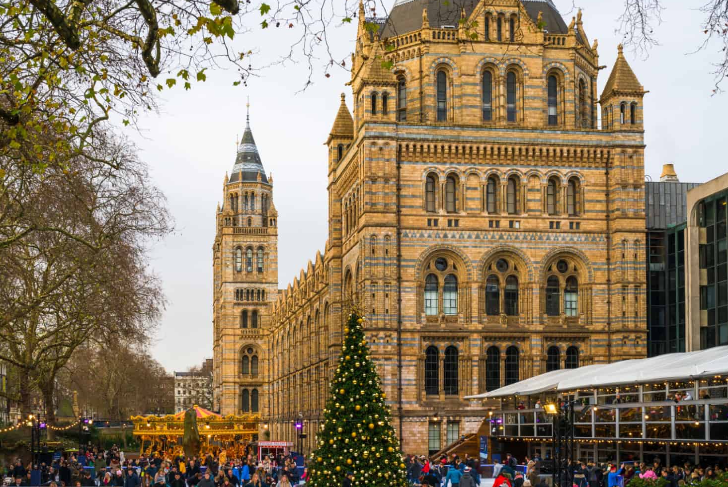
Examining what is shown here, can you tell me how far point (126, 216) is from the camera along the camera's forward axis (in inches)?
1390

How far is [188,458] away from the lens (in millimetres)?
51640

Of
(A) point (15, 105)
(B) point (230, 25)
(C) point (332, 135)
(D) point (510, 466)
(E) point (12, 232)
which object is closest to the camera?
(B) point (230, 25)

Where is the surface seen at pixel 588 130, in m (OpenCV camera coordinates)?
(11.57, -5.85, 56.83)

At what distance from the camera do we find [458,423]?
5468 cm

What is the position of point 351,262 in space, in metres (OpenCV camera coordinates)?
(-0.67, 1.02, 59.51)

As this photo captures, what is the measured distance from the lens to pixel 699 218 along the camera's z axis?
159 ft

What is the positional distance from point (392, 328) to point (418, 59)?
14.5 metres

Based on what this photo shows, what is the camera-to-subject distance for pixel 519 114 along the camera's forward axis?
2271 inches

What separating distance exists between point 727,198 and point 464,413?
1697 centimetres

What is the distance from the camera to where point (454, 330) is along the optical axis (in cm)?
5501

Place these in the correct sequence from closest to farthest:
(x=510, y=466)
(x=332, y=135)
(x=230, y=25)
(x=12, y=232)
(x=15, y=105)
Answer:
1. (x=230, y=25)
2. (x=15, y=105)
3. (x=12, y=232)
4. (x=510, y=466)
5. (x=332, y=135)

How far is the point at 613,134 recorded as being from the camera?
5701 cm

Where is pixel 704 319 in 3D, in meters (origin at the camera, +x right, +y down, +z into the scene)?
(14.72, 3.29, 47.73)

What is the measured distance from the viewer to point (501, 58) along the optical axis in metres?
57.2

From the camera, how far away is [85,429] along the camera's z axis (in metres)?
74.9

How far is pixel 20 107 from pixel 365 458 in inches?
808

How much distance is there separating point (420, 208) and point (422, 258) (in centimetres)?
255

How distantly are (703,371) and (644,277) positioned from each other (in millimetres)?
24900

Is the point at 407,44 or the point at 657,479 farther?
the point at 407,44

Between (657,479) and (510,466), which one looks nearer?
(657,479)

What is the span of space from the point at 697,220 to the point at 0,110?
40320mm

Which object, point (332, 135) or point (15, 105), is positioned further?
point (332, 135)
